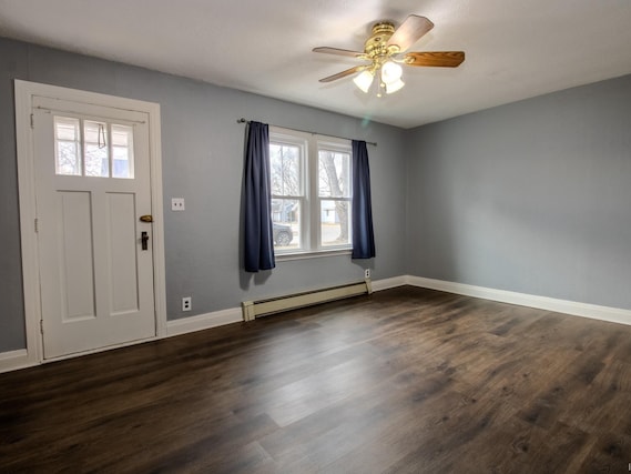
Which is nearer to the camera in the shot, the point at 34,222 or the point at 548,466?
the point at 548,466

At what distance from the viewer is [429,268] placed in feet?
17.0

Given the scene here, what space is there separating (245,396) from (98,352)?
5.13 feet

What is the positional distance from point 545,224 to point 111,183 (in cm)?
473

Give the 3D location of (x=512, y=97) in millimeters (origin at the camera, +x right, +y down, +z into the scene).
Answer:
(2370, -1688, 3997)

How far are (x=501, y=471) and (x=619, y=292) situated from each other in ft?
10.4

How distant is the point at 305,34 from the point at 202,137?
1.44 metres

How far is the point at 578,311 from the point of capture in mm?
3789

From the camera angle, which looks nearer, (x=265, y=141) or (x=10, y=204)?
(x=10, y=204)

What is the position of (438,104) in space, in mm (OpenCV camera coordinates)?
(1556, -1682, 4170)

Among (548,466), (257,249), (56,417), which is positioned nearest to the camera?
(548,466)

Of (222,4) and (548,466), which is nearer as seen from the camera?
(548,466)

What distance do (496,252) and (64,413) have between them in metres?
4.76

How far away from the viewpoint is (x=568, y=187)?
384 cm

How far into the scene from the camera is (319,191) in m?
4.34

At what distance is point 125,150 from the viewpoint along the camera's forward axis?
2806 mm

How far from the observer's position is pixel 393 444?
1.64m

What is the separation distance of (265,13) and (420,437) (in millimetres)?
2751

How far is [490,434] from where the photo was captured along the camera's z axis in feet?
5.70

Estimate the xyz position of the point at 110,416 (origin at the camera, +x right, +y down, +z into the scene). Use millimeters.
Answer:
(-1205, 1051, 1825)

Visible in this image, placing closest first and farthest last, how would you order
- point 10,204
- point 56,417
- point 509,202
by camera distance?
1. point 56,417
2. point 10,204
3. point 509,202

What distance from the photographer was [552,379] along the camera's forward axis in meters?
2.33

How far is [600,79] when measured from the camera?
11.6ft
